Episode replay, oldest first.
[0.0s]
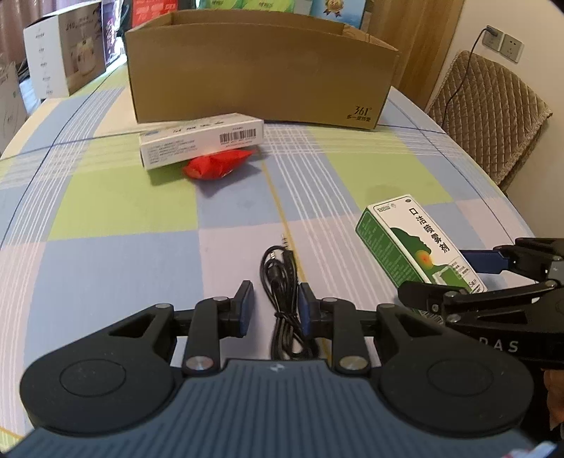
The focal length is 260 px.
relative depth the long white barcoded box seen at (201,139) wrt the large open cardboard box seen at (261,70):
-4.4 cm
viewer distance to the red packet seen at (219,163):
22.2 cm
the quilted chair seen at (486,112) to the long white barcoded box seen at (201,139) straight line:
89.2 cm
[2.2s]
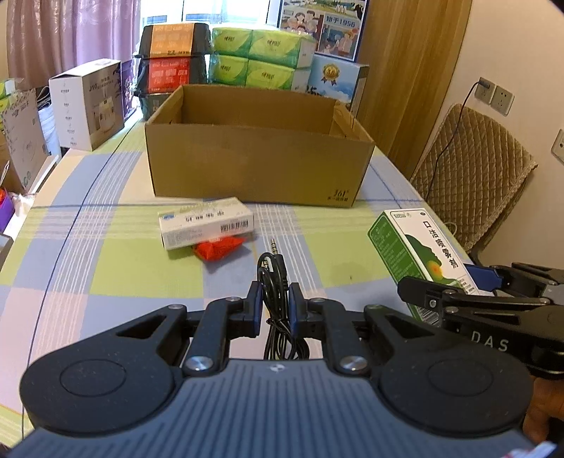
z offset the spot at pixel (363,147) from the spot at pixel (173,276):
6.6 cm
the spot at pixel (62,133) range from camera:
44.2 cm
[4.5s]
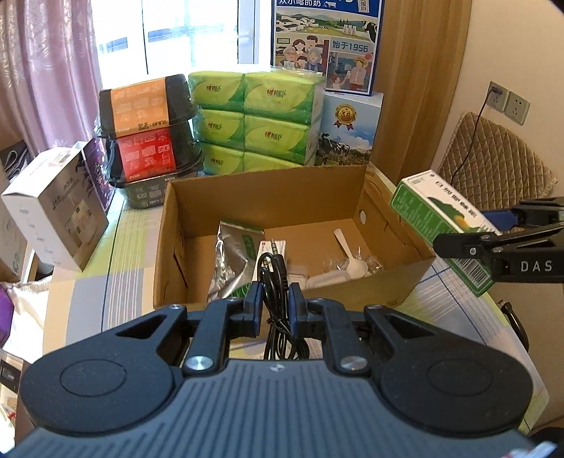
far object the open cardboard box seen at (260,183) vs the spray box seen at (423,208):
the open cardboard box
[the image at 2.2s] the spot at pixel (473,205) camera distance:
72.0 cm
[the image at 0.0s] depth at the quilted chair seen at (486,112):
59.8 cm
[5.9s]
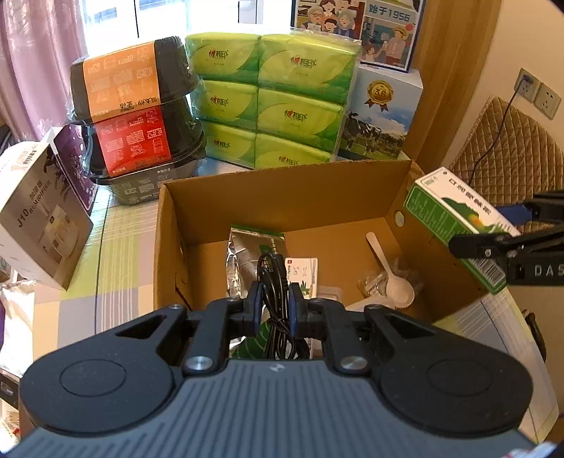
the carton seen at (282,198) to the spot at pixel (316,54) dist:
19.6 cm
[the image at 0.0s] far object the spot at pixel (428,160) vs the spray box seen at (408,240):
the spot at pixel (428,160)
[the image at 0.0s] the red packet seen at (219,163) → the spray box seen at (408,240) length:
16.8 cm
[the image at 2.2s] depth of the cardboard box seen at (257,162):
36.9 cm
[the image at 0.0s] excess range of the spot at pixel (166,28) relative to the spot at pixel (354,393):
15.7 cm
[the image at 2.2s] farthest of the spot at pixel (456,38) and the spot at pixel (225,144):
the spot at pixel (456,38)
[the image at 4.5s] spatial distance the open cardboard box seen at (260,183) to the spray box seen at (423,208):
27.2 cm
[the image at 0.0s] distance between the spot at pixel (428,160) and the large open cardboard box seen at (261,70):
25.9 cm
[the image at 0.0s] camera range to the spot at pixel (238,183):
24.2 cm
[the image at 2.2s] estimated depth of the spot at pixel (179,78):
52.8 cm
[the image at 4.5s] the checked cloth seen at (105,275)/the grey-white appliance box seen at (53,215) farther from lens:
the checked cloth
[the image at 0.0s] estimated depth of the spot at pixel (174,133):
21.9 cm
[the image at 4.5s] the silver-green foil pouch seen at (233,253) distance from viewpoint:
39.0 cm
